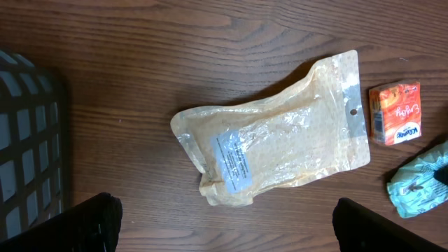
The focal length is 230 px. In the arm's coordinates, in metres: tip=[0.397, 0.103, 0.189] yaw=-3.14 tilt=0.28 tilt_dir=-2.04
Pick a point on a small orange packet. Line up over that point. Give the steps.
Small orange packet: at (395, 108)
Going straight down, the gripper lands at: (205, 126)
Offset right in the image ≈ 0.238 m
Offset up in the image ≈ 0.019 m
Image right, in the arm's axes = (cos(yaw), sin(yaw)) = (cos(-3.14), sin(-3.14)) = (-1.000, -0.002)
Image up, in the arm's axes = (-sin(yaw), cos(yaw)) = (0.002, -1.000)
Move = offset right × image right + offset up × image up = 0.238 × (-1.000, -0.002) + 0.019 × (0.002, -1.000) = (-0.238, -0.019) m
Goal = tip + move = (0.397, 0.103) + (-0.238, -0.019) = (0.159, 0.084) m
Length of the move = √((-0.238)² + (-0.019)²) = 0.239 m
Already lined up (within 0.02 m)? 0.239 ≥ 0.02, so no
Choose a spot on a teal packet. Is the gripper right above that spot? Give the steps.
Teal packet: at (417, 192)
Going straight down, the gripper lands at: (205, 126)
Offset right in the image ≈ 0.302 m
Offset up in the image ≈ -0.104 m
Image right, in the arm's axes = (cos(yaw), sin(yaw)) = (cos(-3.14), sin(-3.14)) = (-1.000, -0.002)
Image up, in the arm's axes = (-sin(yaw), cos(yaw)) = (0.002, -1.000)
Move = offset right × image right + offset up × image up = 0.302 × (-1.000, -0.002) + (-0.104) × (0.002, -1.000) = (-0.302, 0.103) m
Goal = tip + move = (0.397, 0.103) + (-0.302, 0.103) = (0.095, 0.206) m
Length of the move = √((-0.302)² + 0.103²) = 0.319 m
Lined up (within 0.02 m)? 0.319 ≥ 0.02, so no
